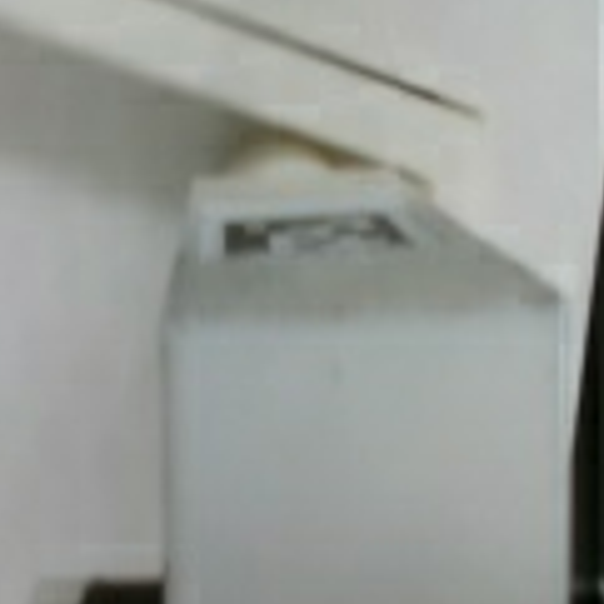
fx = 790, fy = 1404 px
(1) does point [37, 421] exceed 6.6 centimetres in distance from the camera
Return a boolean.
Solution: true
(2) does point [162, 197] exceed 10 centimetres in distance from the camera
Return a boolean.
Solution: true
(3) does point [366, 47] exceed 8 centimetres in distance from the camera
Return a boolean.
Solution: true
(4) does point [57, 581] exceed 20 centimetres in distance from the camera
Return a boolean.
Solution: false
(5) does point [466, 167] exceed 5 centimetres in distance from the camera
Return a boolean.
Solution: true
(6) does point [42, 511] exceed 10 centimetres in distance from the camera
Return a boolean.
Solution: true
